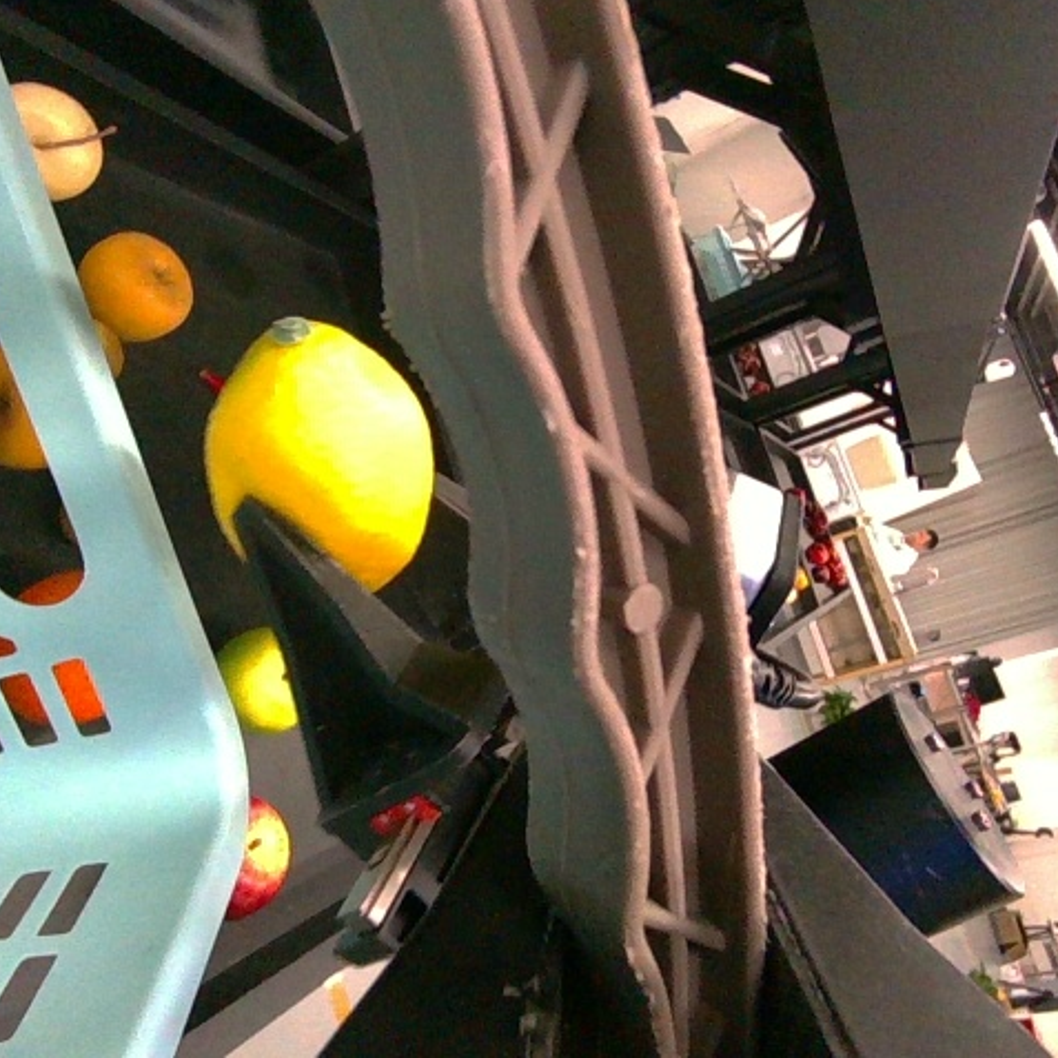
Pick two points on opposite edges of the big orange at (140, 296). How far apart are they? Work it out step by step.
True size ≈ 7.7 cm
Edge pixels: (120, 234), (154, 337)
Size in the image = √((154 - 120)² + (337 - 234)²) = 108 px
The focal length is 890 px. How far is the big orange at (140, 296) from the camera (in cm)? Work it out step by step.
Distance from the camera = focal length × true size / size in the image = 890 × 7.7 / 108 = 63.5 cm
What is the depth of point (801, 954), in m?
0.06
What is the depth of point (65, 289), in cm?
20.4
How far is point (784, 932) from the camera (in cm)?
6.5
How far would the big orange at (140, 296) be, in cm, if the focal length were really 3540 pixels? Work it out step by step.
Distance from the camera = focal length × true size / size in the image = 3540 × 7.7 / 108 = 252.4 cm
